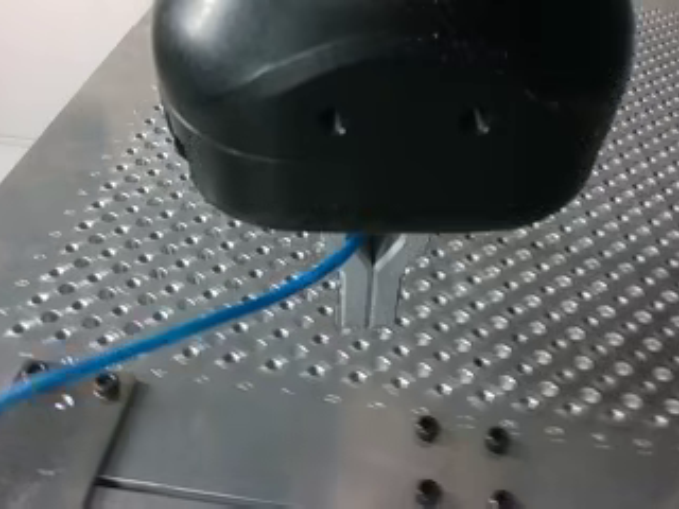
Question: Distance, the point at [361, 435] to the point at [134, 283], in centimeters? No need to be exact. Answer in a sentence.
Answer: The distance from the point at [361, 435] to the point at [134, 283] is 14 centimetres.

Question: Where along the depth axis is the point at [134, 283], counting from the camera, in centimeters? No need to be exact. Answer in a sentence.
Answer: The depth of the point at [134, 283] is 33 centimetres.

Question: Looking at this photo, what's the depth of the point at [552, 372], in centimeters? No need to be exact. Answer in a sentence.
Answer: The estimated depth of the point at [552, 372] from the camera is 32 centimetres.

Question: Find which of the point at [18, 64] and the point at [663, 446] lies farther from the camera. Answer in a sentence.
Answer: Between the point at [18, 64] and the point at [663, 446], the more distant from the lens is the point at [18, 64].

